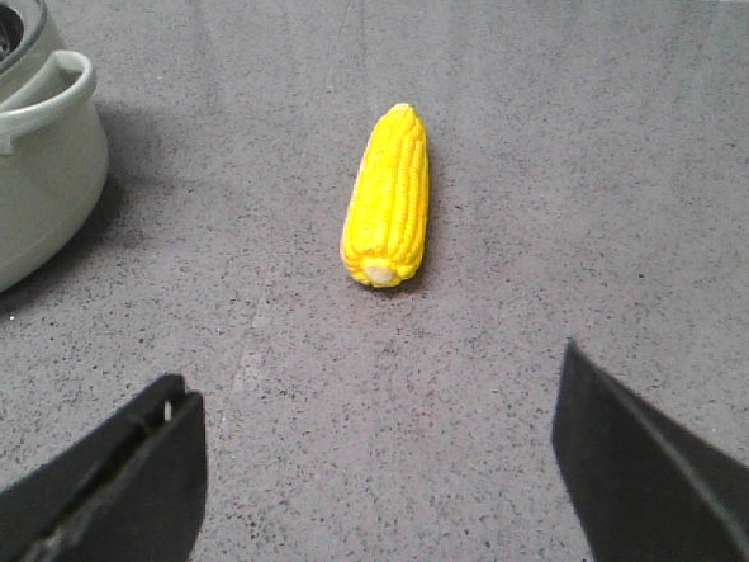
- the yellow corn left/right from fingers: 0.008 metres right.
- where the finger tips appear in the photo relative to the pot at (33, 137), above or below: Below.
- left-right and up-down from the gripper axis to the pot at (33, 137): 0.189 metres left / 0.003 metres up.
